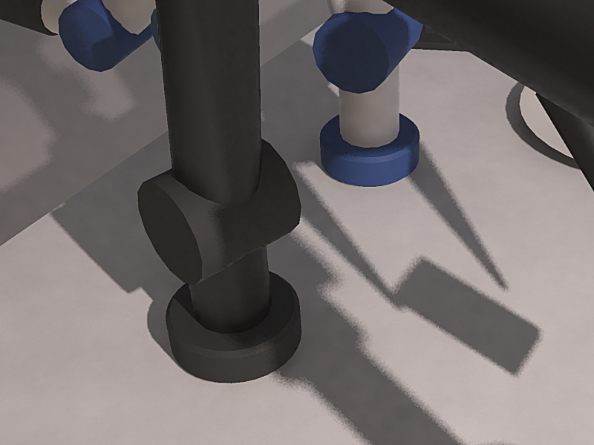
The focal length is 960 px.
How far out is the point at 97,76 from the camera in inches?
121.10

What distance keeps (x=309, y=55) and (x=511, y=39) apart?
2.662 ft

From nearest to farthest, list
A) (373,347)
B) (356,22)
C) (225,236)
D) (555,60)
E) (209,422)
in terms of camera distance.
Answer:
(555,60) → (225,236) → (209,422) → (373,347) → (356,22)

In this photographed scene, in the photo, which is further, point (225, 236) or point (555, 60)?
point (225, 236)

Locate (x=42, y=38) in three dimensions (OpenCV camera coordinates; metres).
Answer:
(-0.872, -0.633, 3.309)

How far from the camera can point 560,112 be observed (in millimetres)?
522

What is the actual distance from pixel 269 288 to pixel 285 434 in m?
0.114

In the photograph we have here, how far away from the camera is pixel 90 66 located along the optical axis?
3.330ft

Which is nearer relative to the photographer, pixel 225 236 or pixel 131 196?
pixel 225 236

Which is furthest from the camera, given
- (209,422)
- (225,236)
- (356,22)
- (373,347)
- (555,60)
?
(356,22)

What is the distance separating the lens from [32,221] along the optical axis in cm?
248.5

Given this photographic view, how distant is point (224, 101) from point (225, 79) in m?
0.016

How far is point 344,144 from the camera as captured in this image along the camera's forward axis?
0.939 m

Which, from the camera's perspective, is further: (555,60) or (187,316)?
(187,316)

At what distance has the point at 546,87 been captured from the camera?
14.24 inches

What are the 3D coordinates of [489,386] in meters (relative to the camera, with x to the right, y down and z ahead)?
(0.146, 0.124, 0.731)

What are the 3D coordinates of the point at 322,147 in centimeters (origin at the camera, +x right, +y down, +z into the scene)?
(2.5, -7.4, 94.9)

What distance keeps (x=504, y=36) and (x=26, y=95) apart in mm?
2814

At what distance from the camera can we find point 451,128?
1016mm

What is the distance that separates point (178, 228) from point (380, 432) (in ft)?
0.687

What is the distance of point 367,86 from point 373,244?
0.143 m

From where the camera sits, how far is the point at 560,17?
344 millimetres

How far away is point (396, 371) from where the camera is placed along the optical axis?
0.748 metres
